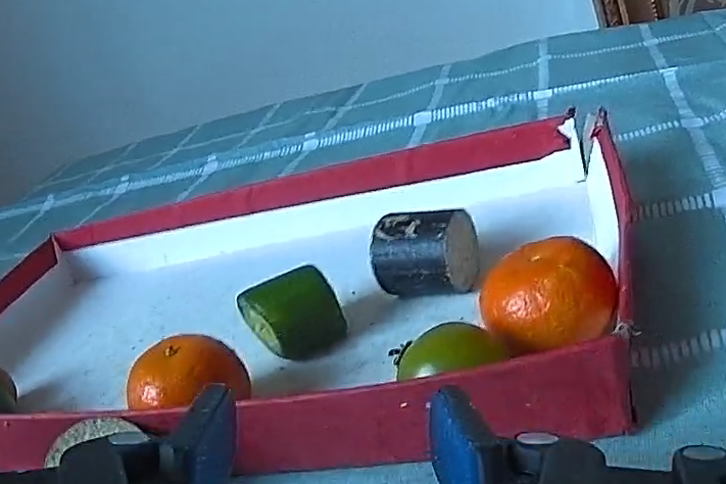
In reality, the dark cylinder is 4.4 cm wide.
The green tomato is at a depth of 21.8 cm.
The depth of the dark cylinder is 29.2 cm.
